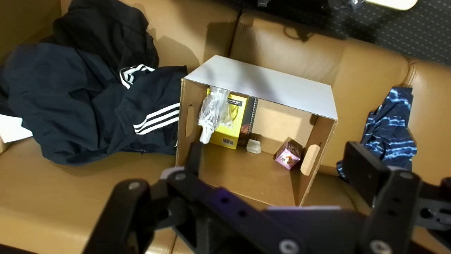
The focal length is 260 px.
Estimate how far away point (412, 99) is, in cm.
78.9
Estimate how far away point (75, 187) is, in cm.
76.1
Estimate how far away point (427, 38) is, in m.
1.123
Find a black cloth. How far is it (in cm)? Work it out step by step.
Position in the image: (109, 32)
Opposite edges: (66, 13), (158, 57)
Size in pixels = sqrt((158 - 66)^2 + (57 - 13)^2) = 102 px
Physical size ≈ 29.6 cm
Distance = focal length * physical size / size in pixels = 260 * 29.6 / 102 = 75.5 cm
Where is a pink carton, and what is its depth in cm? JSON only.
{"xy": [288, 157], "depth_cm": 84.3}
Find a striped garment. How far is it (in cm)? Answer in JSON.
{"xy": [70, 98], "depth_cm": 69.7}
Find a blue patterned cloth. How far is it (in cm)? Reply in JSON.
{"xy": [390, 130], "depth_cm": 82.7}
